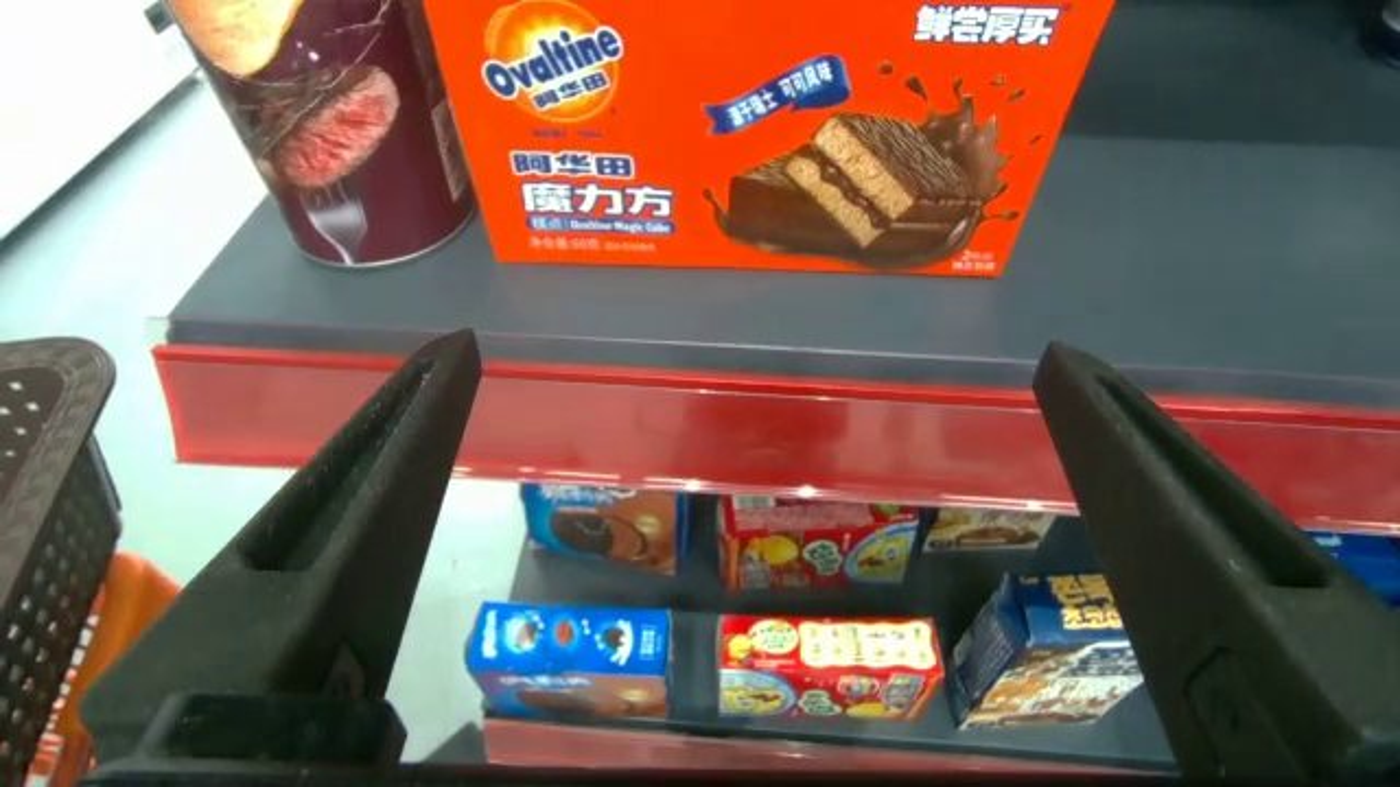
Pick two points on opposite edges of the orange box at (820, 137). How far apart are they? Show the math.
True size ≈ 16.8 cm
Edge pixels: (462, 137), (1055, 137)
Size in pixels = 1055 - 462 = 593 px
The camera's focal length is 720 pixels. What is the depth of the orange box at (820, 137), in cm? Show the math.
Depth = focal length × true size / size in pixels = 720 × 16.8 / 593 = 20.4 cm
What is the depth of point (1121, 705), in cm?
51.3
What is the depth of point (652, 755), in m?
0.519
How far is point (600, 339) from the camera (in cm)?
22.0
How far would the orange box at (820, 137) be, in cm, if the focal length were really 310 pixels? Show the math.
Depth = focal length × true size / size in pixels = 310 × 16.8 / 593 = 8.8 cm
